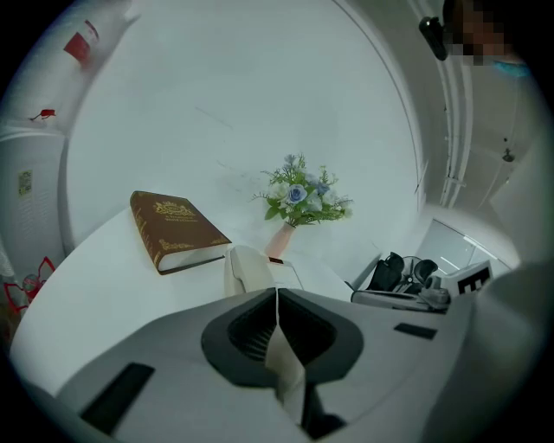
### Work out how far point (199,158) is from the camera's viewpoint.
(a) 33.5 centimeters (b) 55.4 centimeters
(a) 33.5 centimeters

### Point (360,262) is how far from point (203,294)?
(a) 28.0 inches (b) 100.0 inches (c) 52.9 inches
(c) 52.9 inches

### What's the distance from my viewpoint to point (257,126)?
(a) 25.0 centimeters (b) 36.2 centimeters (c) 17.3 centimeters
(b) 36.2 centimeters

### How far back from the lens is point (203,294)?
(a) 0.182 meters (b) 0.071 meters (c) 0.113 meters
(a) 0.182 meters

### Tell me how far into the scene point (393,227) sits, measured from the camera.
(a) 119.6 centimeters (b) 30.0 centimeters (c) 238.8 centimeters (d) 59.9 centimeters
(a) 119.6 centimeters

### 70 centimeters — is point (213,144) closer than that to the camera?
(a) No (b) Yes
(b) Yes

